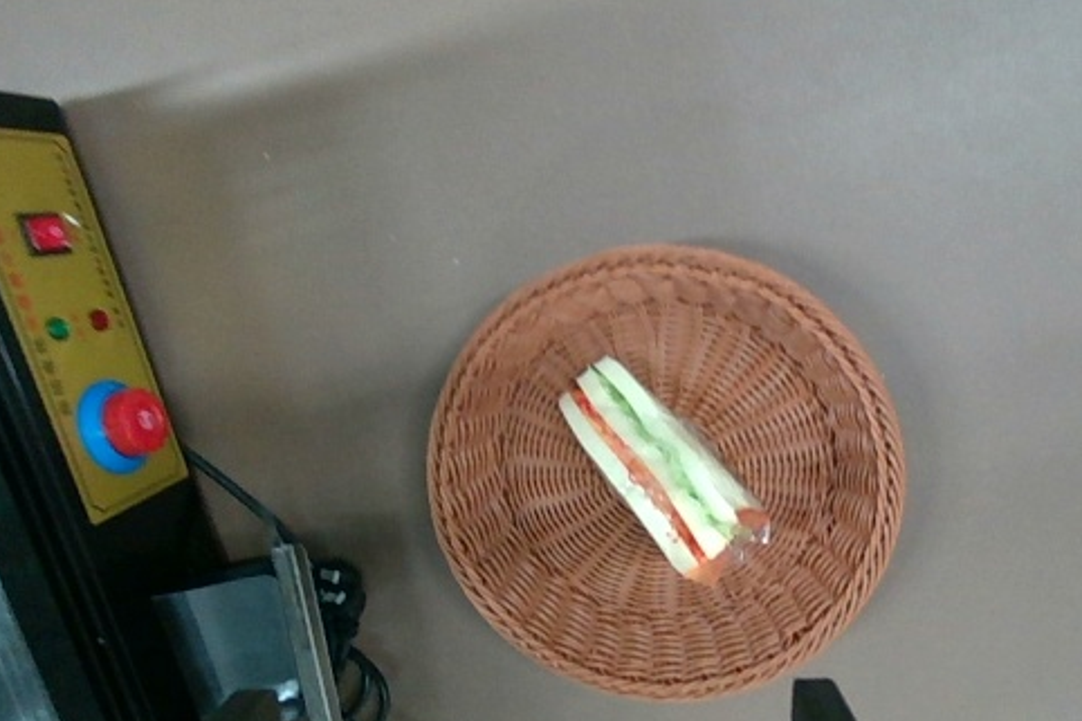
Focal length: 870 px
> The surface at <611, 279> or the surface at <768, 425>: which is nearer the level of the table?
The surface at <768, 425>.
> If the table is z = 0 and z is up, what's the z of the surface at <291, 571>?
7.9 cm.
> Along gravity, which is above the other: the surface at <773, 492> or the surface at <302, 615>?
The surface at <302, 615>.
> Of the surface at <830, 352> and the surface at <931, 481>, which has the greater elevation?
The surface at <830, 352>.
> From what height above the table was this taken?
55.9 cm.
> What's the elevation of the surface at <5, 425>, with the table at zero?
13.3 cm.
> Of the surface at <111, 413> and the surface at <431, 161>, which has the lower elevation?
The surface at <431, 161>.
